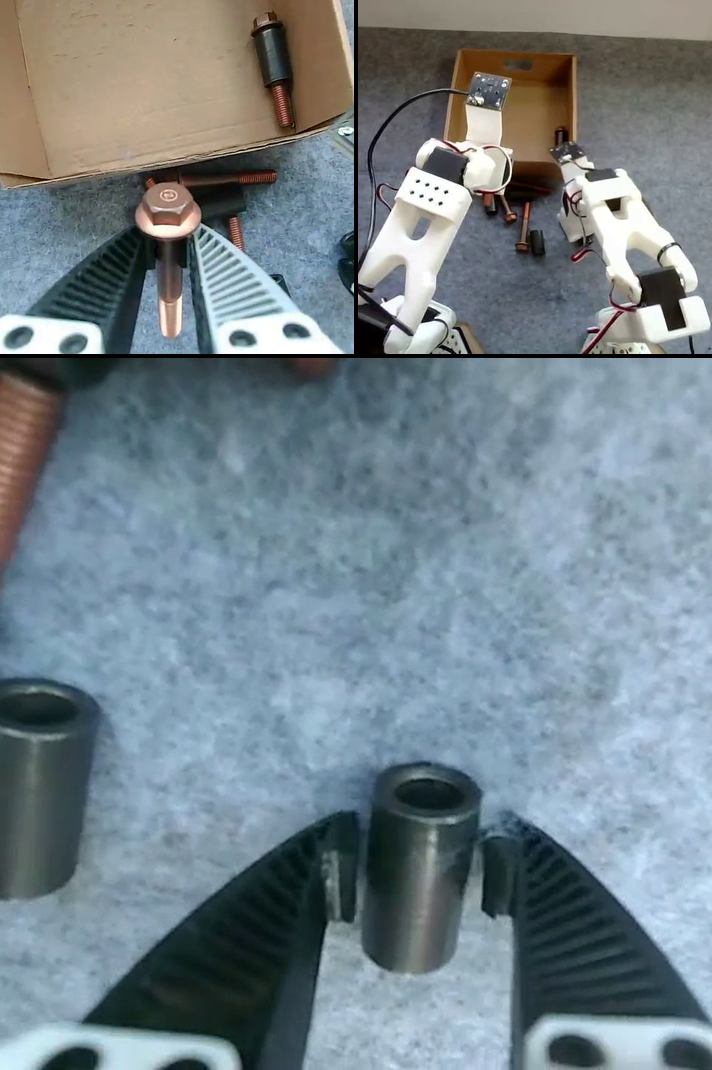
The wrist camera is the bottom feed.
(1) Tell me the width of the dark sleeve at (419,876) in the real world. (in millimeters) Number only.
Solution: 17
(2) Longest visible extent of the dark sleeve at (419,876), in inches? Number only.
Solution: 1.4
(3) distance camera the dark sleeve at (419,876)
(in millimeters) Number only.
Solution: 103
